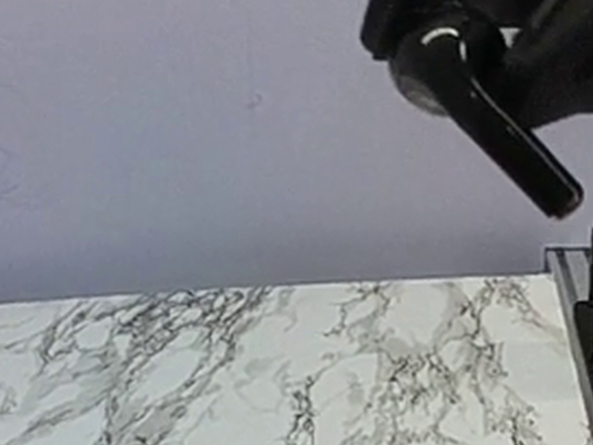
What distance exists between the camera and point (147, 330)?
68.6cm

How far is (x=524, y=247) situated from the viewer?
0.728m

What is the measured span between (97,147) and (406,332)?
0.386m

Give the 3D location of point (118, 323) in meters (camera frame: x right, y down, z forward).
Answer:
(-0.177, 0.098, 0.712)

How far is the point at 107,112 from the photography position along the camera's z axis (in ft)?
2.462

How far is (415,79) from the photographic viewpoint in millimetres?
91

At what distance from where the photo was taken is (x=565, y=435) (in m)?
0.465

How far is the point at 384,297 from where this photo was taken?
2.219ft

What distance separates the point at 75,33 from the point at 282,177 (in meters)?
0.261

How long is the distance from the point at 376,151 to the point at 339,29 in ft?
0.411

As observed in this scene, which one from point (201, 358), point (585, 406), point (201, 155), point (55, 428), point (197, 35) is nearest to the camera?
point (585, 406)

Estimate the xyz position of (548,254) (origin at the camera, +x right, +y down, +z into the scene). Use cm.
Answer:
(25.5, 2.7, 71.7)

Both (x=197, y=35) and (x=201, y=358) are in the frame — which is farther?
(x=197, y=35)

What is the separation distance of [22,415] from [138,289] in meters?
0.264

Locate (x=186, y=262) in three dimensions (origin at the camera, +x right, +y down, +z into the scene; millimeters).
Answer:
(-121, 44, 807)

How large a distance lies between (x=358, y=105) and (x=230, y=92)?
12.6cm

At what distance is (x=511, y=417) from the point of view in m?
0.492

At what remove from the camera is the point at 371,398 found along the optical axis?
0.540 metres

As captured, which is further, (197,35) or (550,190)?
(197,35)

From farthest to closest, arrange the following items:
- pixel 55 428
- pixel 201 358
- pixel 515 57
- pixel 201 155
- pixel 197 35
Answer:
pixel 201 155 > pixel 197 35 > pixel 201 358 > pixel 55 428 > pixel 515 57

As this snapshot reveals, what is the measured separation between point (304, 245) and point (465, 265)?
6.67 inches

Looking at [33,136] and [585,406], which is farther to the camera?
[33,136]

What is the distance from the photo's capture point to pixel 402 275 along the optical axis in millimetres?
767
